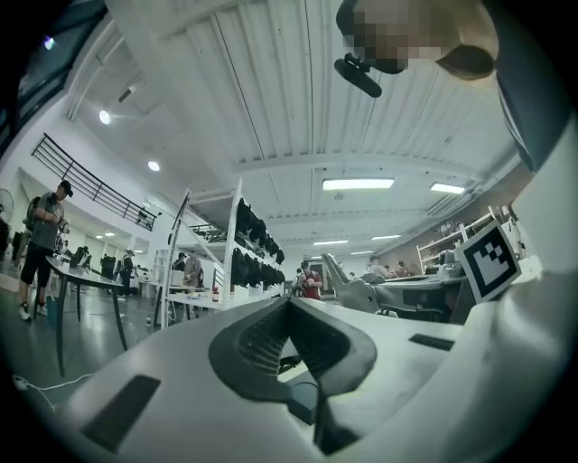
In camera coordinates, pixel column 237, row 155 has a depth of 1.9 m.
Pixel column 350, row 159 lies at roughly 1.8 m from the camera.
Seen from the camera, pixel column 243, row 212 lies at a depth of 1.0 m.
The segment joining pixel column 237, row 155 and pixel column 383, row 151 has a length of 2.3 m.
